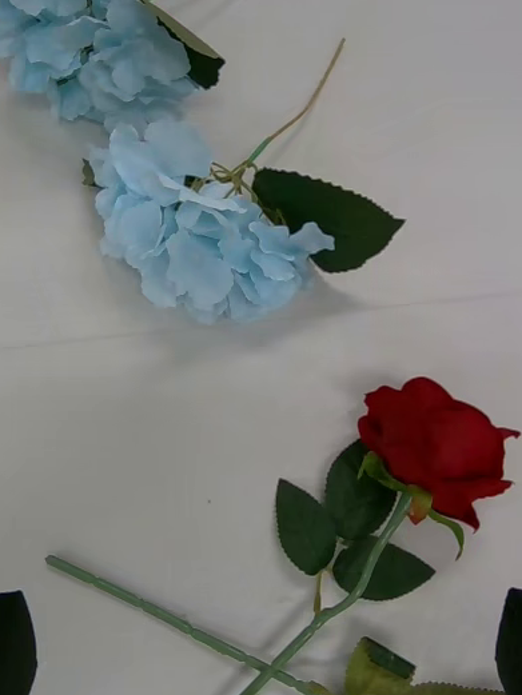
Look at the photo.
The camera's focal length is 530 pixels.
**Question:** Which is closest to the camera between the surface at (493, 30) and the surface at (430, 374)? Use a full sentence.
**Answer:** Of the surface at (493, 30) and the surface at (430, 374), the shallower in depth is the surface at (430, 374).

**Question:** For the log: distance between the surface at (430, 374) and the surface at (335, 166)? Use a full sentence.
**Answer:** The Euclidean distance from the surface at (430, 374) to the surface at (335, 166) measures 178 millimeters.

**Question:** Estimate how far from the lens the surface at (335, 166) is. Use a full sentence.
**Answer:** The surface at (335, 166) lies at roughly 409 millimeters from the camera.

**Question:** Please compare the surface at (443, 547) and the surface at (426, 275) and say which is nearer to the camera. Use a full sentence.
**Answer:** Looking at the surface at (443, 547) and the surface at (426, 275), the camera sits closer to the surface at (443, 547).

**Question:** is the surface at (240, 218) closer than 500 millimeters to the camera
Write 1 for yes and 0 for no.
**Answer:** 1

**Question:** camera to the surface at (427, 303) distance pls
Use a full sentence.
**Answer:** The surface at (427, 303) has a depth from the camera of 370 millimeters.

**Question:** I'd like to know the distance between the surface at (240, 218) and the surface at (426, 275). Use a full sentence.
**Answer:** The surface at (426, 275) lies at a distance from the surface at (240, 218) of about 147 millimeters.

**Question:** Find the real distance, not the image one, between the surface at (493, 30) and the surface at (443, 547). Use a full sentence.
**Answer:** The surface at (493, 30) and the surface at (443, 547) are 439 millimeters apart.

